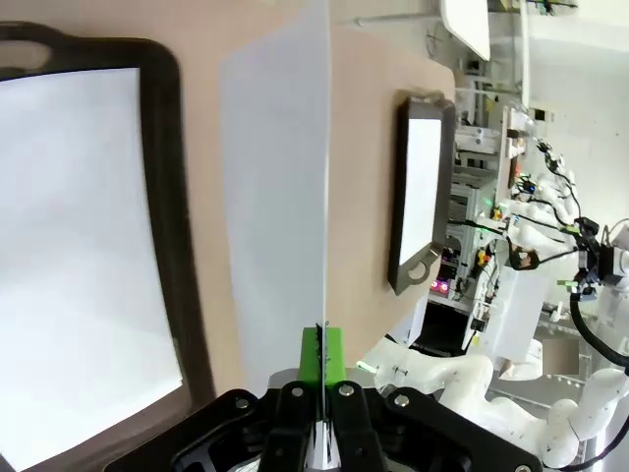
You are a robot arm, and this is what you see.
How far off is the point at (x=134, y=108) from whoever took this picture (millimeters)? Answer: About 237mm
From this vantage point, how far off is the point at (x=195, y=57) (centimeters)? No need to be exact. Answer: About 27cm
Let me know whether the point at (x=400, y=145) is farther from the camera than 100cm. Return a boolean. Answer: False
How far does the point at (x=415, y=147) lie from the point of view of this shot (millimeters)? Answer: About 678mm
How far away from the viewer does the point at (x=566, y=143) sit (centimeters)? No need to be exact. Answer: About 411cm
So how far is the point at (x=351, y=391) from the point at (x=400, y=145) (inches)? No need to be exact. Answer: About 23in
